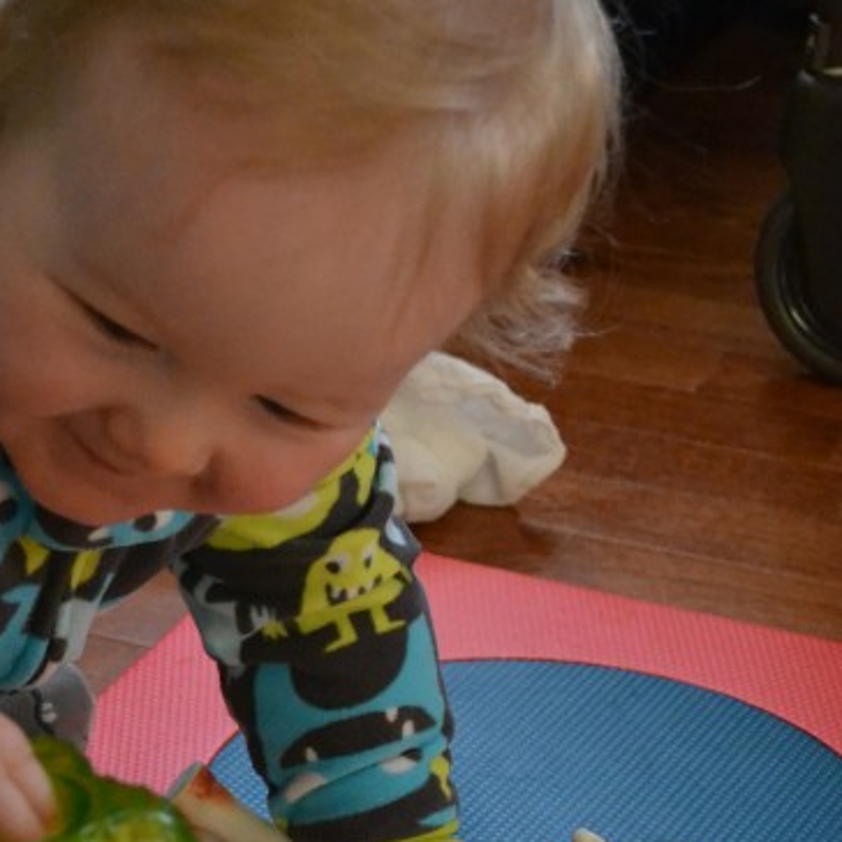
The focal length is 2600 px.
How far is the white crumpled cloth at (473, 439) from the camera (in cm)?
139.9
